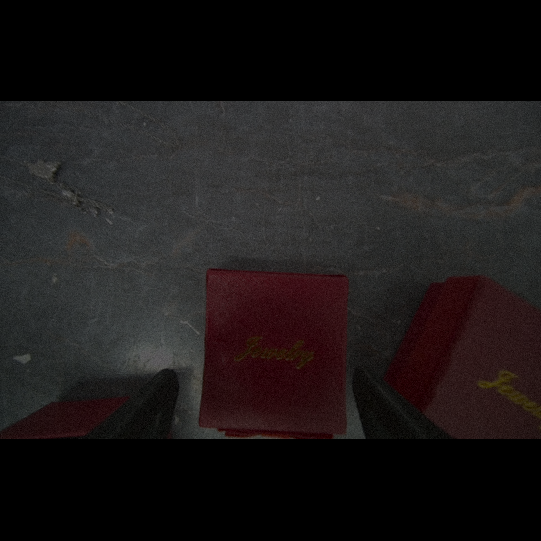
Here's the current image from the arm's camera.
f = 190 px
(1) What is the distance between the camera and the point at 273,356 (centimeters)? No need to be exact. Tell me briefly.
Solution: Close to 11 centimeters.
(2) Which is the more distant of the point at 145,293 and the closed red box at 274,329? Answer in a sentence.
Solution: The point at 145,293 is deeper.
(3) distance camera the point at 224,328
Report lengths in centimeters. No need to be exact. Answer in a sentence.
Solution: It's about 11 centimeters away.
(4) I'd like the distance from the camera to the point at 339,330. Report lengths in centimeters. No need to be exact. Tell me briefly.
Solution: Somewhere near 11 centimeters.
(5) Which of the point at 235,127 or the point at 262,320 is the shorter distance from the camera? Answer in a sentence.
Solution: I'd say the point at 262,320.
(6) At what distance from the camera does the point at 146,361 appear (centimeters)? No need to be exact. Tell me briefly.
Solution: Close to 13 centimeters.
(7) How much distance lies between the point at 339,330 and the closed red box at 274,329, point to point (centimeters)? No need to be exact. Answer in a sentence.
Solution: I get 4 centimeters.
